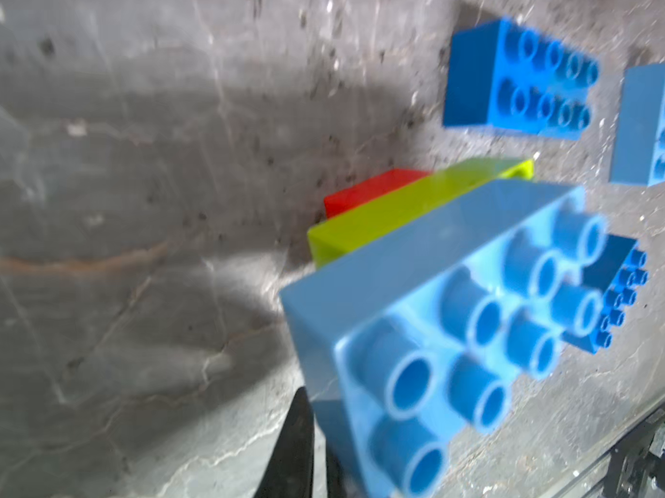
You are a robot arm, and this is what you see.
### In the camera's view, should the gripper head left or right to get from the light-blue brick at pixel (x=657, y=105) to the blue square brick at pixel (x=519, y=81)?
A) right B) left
B)

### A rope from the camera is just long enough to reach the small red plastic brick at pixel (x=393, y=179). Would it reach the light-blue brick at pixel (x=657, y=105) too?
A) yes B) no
B)

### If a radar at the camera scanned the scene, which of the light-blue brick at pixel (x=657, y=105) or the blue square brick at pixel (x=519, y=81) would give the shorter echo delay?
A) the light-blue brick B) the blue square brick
B)

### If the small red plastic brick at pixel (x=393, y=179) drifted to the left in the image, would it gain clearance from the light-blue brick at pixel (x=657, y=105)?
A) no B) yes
B)

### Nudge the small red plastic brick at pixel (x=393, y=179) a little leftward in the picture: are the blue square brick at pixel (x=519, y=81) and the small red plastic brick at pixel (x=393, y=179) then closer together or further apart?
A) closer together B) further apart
B)

